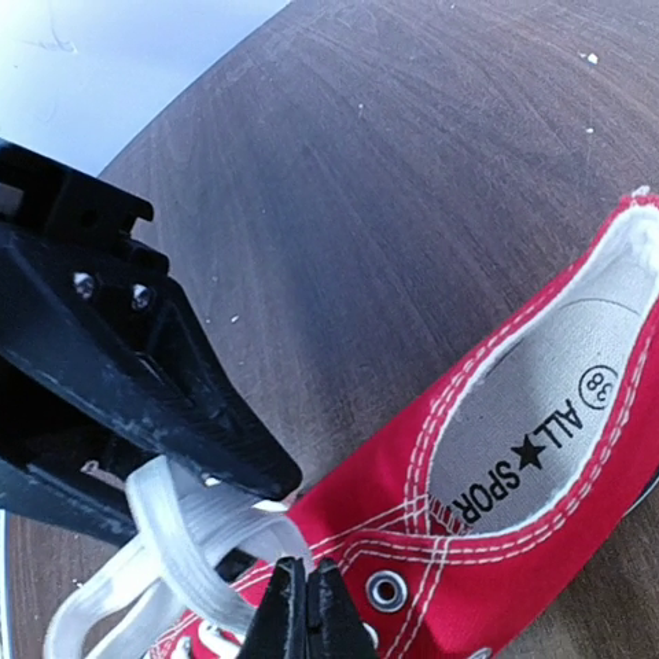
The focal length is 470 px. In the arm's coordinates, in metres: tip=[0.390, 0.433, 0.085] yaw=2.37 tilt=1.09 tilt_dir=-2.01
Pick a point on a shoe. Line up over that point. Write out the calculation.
Shoe: pixel (464, 515)
Spot straight below the gripper: (414, 578)
Offset right in the image ≈ 0.024 m
Offset up in the image ≈ 0.017 m
Image right, in the arm's axes = (cos(yaw), sin(yaw)) = (cos(2.37), sin(2.37)) = (-0.717, 0.697)
Image up, in the arm's axes = (-sin(yaw), cos(yaw)) = (-0.697, -0.717)
Move = offset right × image right + offset up × image up = 0.024 × (-0.717, 0.697) + 0.017 × (-0.697, -0.717) = (-0.029, 0.005) m
Target = tip + move = (0.390, 0.433) + (-0.029, 0.005) = (0.361, 0.438) m
Distance to move = √((-0.029)² + 0.005²) = 0.029 m
Lined up before moving (within 0.02 m)? 0.029 ≥ 0.02, so no
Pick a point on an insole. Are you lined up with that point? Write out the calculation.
Insole: pixel (526, 426)
Spot straight below the gripper: (414, 578)
Offset right in the image ≈ 0.048 m
Offset up in the image ≈ 0.038 m
Image right, in the arm's axes = (cos(yaw), sin(yaw)) = (cos(2.37), sin(2.37)) = (-0.717, 0.697)
Image up, in the arm's axes = (-sin(yaw), cos(yaw)) = (-0.697, -0.717)
Move = offset right × image right + offset up × image up = 0.048 × (-0.717, 0.697) + 0.038 × (-0.697, -0.717) = (-0.061, 0.006) m
Target = tip + move = (0.390, 0.433) + (-0.061, 0.006) = (0.329, 0.439) m
Distance to move = √((-0.061)² + 0.006²) = 0.061 m
Lined up (within 0.02 m)? 0.061 ≥ 0.02, so no
